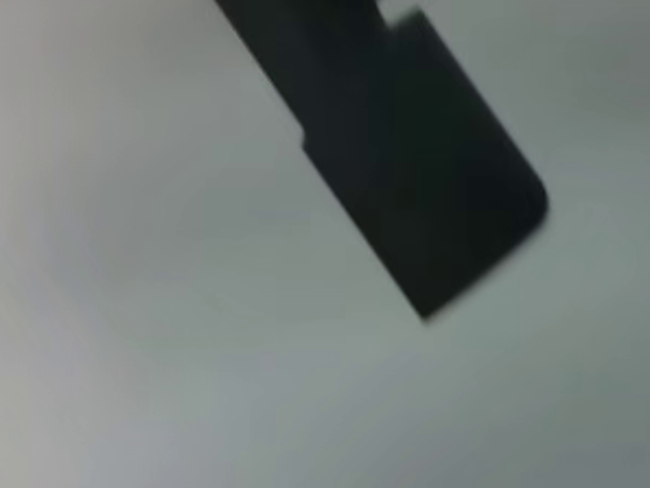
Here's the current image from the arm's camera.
Which one's further back, the spot at pixel column 526, row 473 or the spot at pixel column 49, row 51?
the spot at pixel column 49, row 51

From where this photo was taken, how far away is the spot at pixel column 84, row 390?
26.6 cm

If you measured straight from the spot at pixel column 49, row 51 to the spot at pixel column 596, row 375 with a ruler, what would you get?
14.6 cm

I'd like the distance from the camera to the spot at pixel column 355, row 237.
27.1 cm

Camera distance of the spot at pixel column 642, row 364?
24.6 cm

what depth is the spot at pixel column 596, row 375 at
24.6 cm

